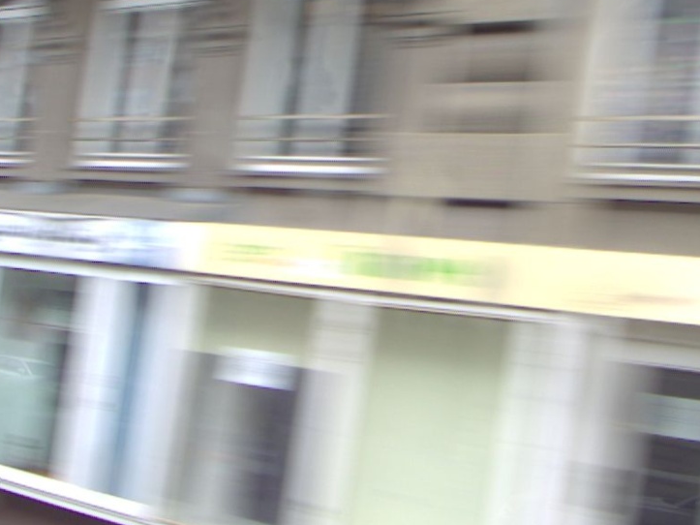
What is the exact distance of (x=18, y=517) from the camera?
6958 mm

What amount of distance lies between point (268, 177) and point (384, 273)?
1.42m

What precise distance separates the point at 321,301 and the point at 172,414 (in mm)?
1265

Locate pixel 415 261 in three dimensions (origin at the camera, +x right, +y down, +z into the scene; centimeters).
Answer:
(36, 0, 539)

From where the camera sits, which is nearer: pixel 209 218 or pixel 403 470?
pixel 403 470

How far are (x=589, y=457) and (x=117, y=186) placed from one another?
13.0 ft

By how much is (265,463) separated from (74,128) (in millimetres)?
2905

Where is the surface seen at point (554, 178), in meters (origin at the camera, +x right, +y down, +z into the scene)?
(1.14, -0.43, 5.49)

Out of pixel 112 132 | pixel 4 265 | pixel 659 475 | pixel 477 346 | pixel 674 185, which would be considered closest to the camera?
pixel 674 185

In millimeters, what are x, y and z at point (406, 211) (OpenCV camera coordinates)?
(339, -289, 5946)

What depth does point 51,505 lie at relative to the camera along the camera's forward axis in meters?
6.52

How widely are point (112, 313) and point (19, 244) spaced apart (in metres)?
1.04

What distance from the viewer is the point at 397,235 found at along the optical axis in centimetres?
596

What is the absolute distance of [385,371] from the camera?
5.80 m

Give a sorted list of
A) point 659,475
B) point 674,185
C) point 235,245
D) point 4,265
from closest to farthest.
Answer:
point 674,185
point 235,245
point 4,265
point 659,475

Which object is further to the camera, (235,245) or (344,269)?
(235,245)

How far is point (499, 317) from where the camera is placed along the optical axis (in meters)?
5.16

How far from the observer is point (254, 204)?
666 centimetres

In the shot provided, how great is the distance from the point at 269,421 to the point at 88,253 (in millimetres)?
1739

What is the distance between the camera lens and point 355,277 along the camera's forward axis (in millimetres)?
5561

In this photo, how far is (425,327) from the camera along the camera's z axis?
568 cm

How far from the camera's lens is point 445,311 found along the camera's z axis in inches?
209
